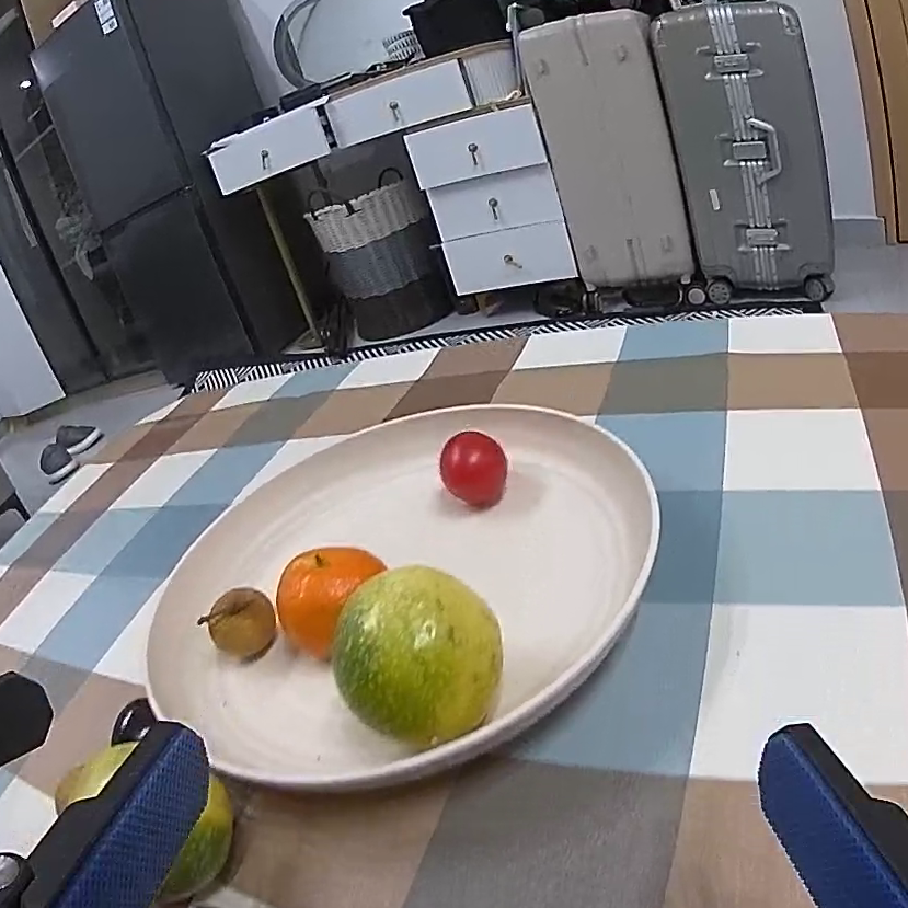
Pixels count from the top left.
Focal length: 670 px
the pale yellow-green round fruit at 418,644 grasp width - 0.052 metres
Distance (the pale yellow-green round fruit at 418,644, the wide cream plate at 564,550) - 0.105 metres
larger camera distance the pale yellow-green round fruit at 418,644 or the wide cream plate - the wide cream plate
